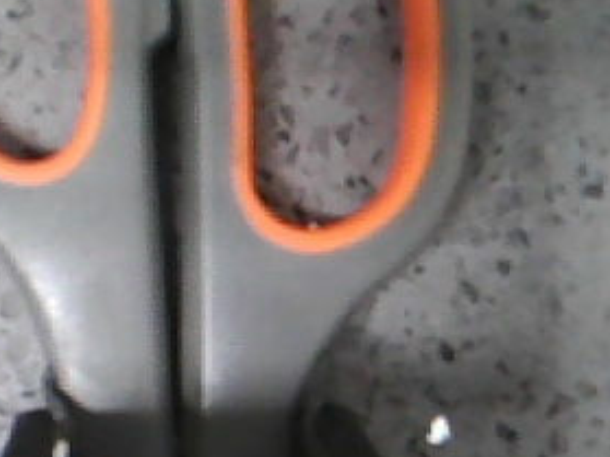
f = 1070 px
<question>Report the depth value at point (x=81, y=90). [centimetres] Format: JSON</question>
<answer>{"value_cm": 12.3}</answer>
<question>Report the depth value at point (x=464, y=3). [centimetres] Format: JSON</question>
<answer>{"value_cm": 12.1}</answer>
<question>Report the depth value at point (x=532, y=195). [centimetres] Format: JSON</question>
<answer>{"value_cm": 13.2}</answer>
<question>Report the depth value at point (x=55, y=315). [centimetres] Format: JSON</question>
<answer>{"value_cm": 10.7}</answer>
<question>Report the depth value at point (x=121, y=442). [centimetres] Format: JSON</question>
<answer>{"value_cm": 10.7}</answer>
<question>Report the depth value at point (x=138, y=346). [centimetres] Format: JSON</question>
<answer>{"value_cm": 10.8}</answer>
